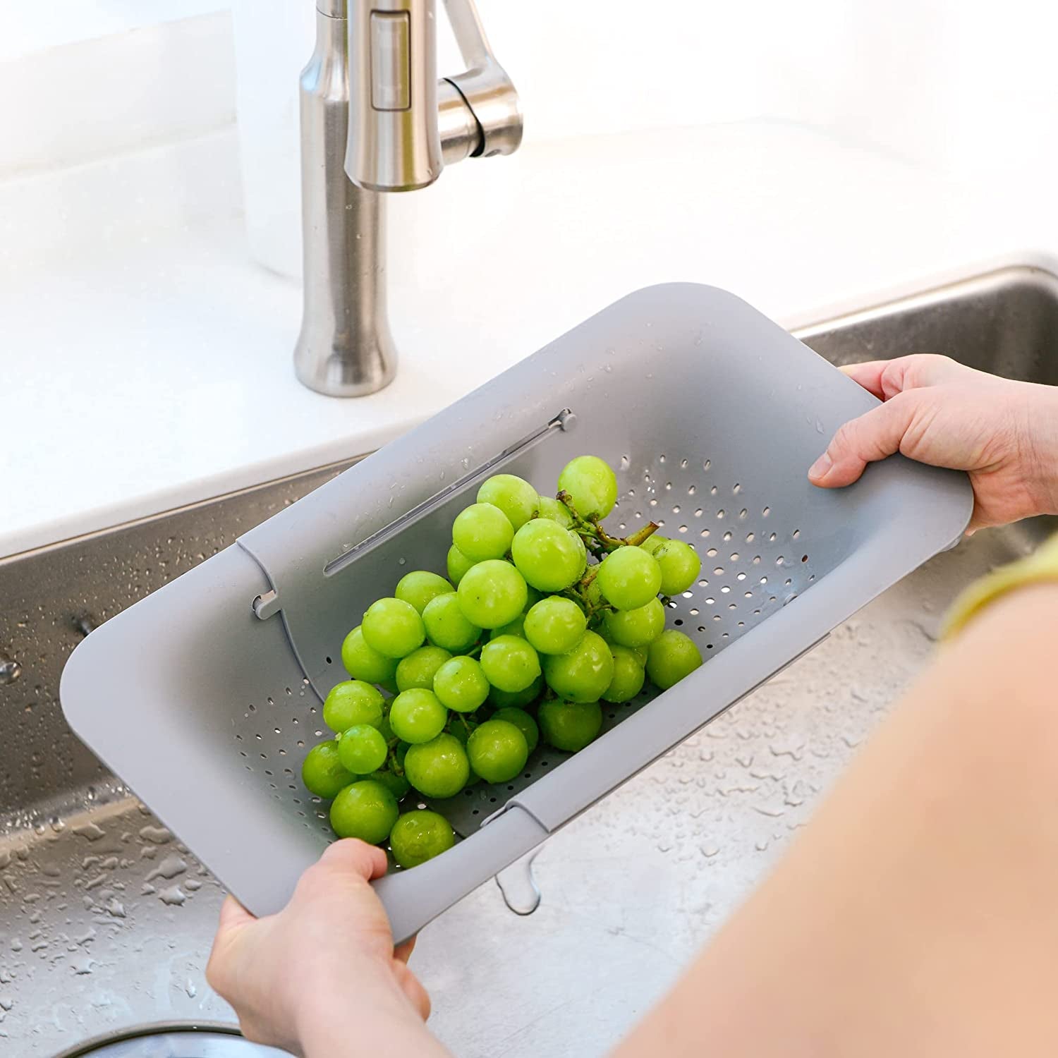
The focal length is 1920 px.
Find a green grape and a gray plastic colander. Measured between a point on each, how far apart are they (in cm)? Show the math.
Green grape: pixel (581, 670), depth: about 72.2 cm
Gray plastic colander: pixel (391, 518), depth: about 76.3 cm
Difference across the image: about 9.4 cm
Depth difference = 76.3 - 72.2 = 4.1 cm
Distance = sqrt(difference across the image^2 + depth difference^2) = sqrt(9.4^2 + 4.1^2) = 10.3 cm
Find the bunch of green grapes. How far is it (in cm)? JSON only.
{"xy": [499, 656], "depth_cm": 71.7}
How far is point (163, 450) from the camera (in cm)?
89.7
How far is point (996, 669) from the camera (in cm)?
43.0
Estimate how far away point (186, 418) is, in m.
0.922
